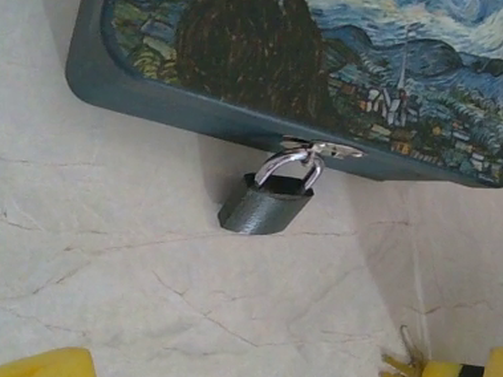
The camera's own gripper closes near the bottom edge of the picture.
Input: How far away from the fingertips is the blue-and-yellow printed box at pixel 320,4?
Output: roughly 11.5 centimeters
